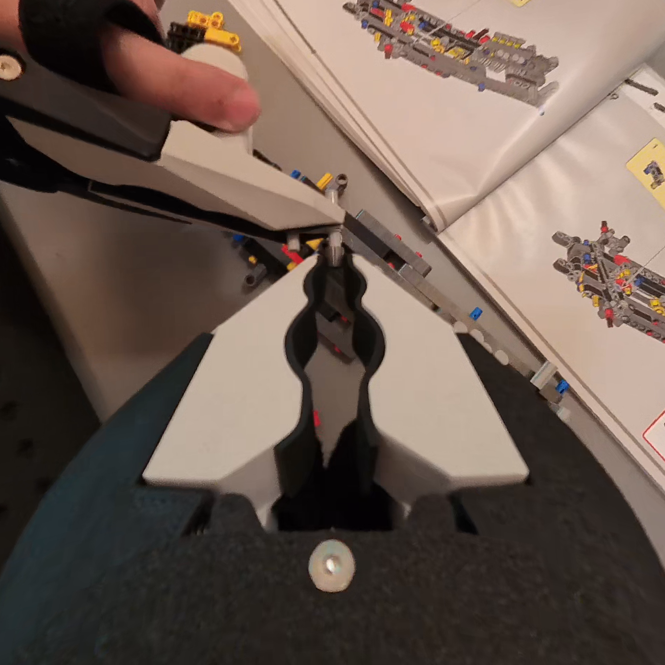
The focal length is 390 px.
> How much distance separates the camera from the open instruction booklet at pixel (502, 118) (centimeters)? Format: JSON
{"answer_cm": 22.2}
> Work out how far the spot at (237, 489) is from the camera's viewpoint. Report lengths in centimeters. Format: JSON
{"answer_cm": 6.7}
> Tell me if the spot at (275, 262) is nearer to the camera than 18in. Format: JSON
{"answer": true}
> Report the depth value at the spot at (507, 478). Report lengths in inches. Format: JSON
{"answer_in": 2.6}
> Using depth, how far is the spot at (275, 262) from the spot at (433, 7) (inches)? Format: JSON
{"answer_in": 8.0}
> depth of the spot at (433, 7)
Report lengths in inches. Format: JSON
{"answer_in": 9.4}
